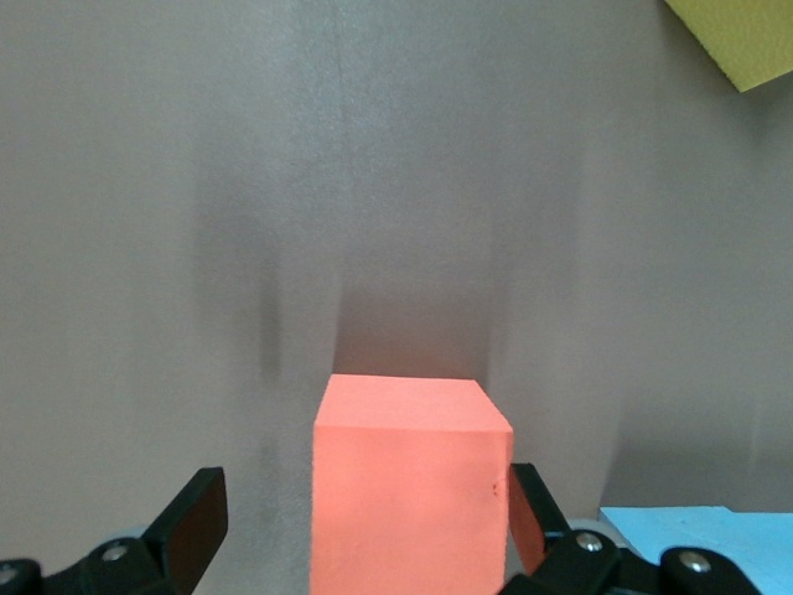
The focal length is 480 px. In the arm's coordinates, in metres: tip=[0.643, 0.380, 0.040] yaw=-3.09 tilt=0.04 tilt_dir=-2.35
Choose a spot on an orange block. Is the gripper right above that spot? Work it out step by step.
Orange block: at (414, 451)
Going straight down, the gripper lands at: (367, 474)
Offset right in the image: about 0.015 m
Offset up in the image: about 0.014 m
Image right, in the arm's axes = (cos(yaw), sin(yaw)) = (cos(-3.09), sin(-3.09)) = (-0.999, -0.052)
Image up, in the arm's axes = (-sin(yaw), cos(yaw)) = (0.052, -0.999)
Move = offset right * image right + offset up * image up = 0.015 * (-0.999, -0.052) + 0.014 * (0.052, -0.999) = (-0.014, -0.015) m
Target = tip + move = (0.643, 0.380) + (-0.014, -0.015) = (0.629, 0.365) m
Length of the move = sqrt((-0.014)^2 + (-0.015)^2) = 0.021 m
Lined up (within 0.02 m)? 0.021 >= 0.02, so no
